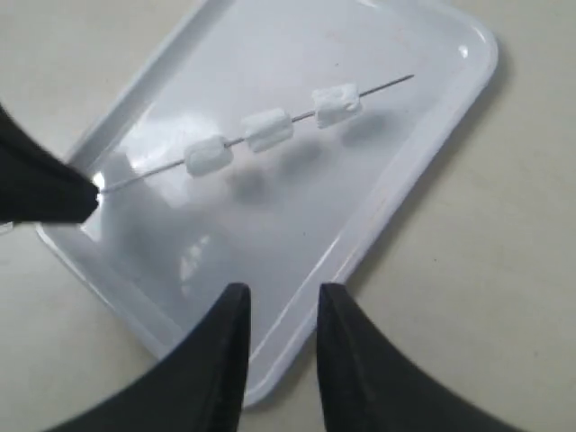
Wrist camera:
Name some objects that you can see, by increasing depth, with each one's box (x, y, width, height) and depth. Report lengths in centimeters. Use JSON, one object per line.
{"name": "white tray", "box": [39, 0, 459, 405], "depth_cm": 25.5}
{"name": "white marshmallow", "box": [312, 84, 50, 45], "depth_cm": 26.0}
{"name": "white marshmallow", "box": [184, 136, 49, 40], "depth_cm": 26.4}
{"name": "white marshmallow", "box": [241, 108, 52, 45], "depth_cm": 26.4}

